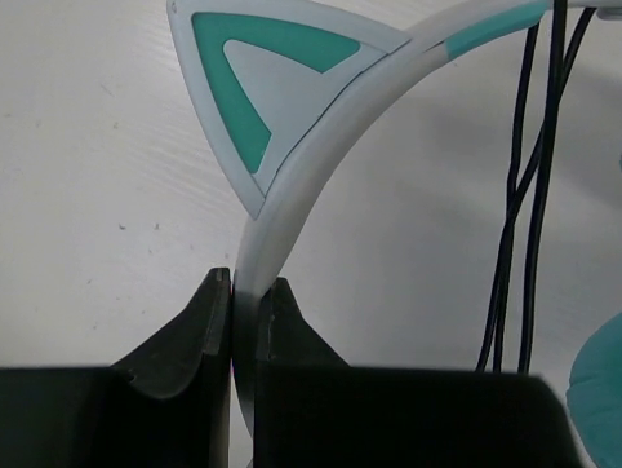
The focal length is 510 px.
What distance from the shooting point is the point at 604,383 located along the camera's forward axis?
0.177m

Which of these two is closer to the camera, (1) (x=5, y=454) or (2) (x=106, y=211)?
(1) (x=5, y=454)

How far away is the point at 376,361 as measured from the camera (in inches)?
13.40

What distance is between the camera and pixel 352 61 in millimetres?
111

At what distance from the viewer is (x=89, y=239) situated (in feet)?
1.131

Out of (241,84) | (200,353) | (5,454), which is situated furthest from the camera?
(241,84)

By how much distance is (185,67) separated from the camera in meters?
0.109

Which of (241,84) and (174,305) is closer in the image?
(241,84)

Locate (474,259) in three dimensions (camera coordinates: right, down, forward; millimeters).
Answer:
(99, 15, 318)

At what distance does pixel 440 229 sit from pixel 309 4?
22.7 cm

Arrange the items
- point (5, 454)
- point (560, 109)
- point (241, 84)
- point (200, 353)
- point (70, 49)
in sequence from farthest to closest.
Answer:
point (70, 49)
point (560, 109)
point (241, 84)
point (200, 353)
point (5, 454)

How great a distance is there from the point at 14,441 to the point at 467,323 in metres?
0.322

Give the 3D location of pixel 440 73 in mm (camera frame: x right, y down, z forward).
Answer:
(74, -92, 296)

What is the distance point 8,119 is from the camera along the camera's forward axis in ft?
1.086

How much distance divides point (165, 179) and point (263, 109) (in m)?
0.232

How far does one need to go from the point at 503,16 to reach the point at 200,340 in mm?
90

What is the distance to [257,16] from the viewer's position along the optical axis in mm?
107

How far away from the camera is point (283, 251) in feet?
0.401

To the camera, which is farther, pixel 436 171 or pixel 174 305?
pixel 174 305

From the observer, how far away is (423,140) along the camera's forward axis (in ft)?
1.001

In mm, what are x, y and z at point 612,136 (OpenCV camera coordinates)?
(167, -54, 293)

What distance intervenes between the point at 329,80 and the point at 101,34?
0.260m

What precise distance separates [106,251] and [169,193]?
0.065 meters
